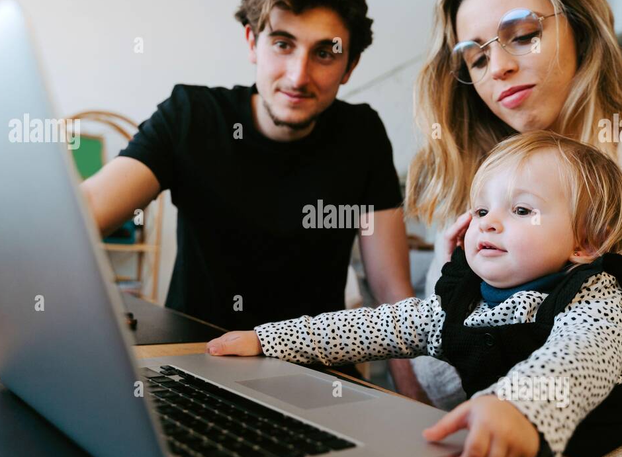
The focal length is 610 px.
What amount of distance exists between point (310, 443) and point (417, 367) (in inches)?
32.9

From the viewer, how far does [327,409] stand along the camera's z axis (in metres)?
0.55

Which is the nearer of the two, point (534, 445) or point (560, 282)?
point (534, 445)

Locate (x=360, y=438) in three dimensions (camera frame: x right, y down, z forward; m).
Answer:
(0.04, 0.16, 0.46)

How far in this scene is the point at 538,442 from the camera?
43 cm

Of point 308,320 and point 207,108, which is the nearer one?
point 308,320

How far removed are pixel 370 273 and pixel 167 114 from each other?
626 millimetres

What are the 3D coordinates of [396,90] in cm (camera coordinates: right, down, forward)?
(55, -88, 388)

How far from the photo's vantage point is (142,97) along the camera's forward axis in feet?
11.2

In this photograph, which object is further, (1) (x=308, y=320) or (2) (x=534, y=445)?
(1) (x=308, y=320)

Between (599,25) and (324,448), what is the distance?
0.91 m

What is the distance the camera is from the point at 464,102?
1252 millimetres

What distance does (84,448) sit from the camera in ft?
1.53

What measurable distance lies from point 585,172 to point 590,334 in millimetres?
276

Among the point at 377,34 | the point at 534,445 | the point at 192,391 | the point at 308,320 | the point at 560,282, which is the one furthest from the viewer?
the point at 377,34

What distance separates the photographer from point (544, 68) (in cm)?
102

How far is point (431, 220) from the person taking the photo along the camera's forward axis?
4.15 ft

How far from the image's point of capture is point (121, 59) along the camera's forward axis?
3350mm

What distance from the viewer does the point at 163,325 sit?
1034 millimetres

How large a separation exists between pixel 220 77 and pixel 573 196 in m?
3.04

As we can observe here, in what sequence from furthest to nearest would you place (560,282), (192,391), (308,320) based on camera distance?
(308,320) → (560,282) → (192,391)

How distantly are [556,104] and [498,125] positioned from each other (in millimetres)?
199

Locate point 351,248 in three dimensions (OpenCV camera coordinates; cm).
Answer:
(11, 5, 157)
